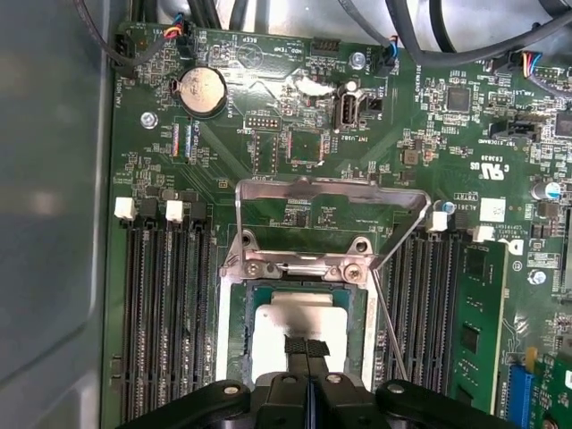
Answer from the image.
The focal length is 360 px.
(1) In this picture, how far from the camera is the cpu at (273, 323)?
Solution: 16.3 centimetres
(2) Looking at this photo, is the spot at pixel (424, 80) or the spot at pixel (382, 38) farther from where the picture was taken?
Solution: the spot at pixel (424, 80)
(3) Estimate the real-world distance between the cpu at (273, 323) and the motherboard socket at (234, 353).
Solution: 2.5 centimetres
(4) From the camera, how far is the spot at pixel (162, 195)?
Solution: 16.4 centimetres
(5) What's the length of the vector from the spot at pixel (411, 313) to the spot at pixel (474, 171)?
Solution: 7.8 centimetres
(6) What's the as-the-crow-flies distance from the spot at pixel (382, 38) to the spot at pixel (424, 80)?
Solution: 3.9 centimetres
